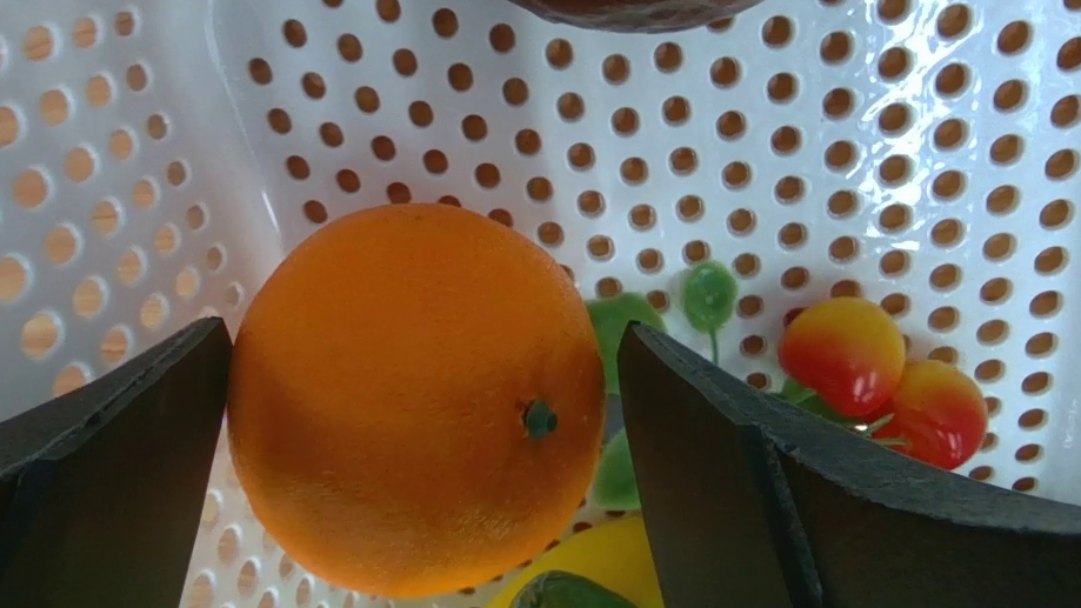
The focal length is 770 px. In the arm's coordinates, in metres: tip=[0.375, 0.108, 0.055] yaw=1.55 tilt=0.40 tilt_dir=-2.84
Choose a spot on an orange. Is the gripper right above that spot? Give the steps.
Orange: at (415, 412)
Where the gripper would land: (425, 341)
Offset right in the image ≈ 0.002 m
Offset up in the image ≈ 0.005 m (measured in the arm's xy plane; from this camera angle, the point appears below the landing spot)
Image right, in the arm's axes = (cos(yaw), sin(yaw)) = (cos(1.55), sin(1.55)) = (0.021, 1.000)
Image up, in the arm's axes = (-sin(yaw), cos(yaw)) = (-1.000, 0.021)
Move = offset right * image right + offset up * image up = 0.002 * (0.021, 1.000) + 0.005 * (-1.000, 0.021) = (-0.005, 0.002) m
New position = tip + move = (0.375, 0.108) + (-0.005, 0.002) = (0.370, 0.110) m
Length of the move = sqrt((-0.005)^2 + 0.002^2) = 0.005 m
Lined up (within 0.02 m)? 0.005 < 0.02, so yes
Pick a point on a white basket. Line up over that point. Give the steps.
White basket: at (81, 51)
Where the gripper would land: (425, 341)
Offset right in the image ≈ -0.064 m
Offset up in the image ≈ 0.053 m
Image right, in the arm's axes = (cos(yaw), sin(yaw)) = (cos(1.55), sin(1.55)) = (0.021, 1.000)
Image up, in the arm's axes = (-sin(yaw), cos(yaw)) = (-1.000, 0.021)
Move = offset right * image right + offset up * image up = -0.064 * (0.021, 1.000) + 0.053 * (-1.000, 0.021) = (-0.054, -0.063) m
New position = tip + move = (0.375, 0.108) + (-0.054, -0.063) = (0.321, 0.045) m
Length of the move = sqrt((-0.054)^2 + (-0.063)^2) = 0.083 m
Lined up to begin with (within 0.02 m)? 0.083 >= 0.02, so no
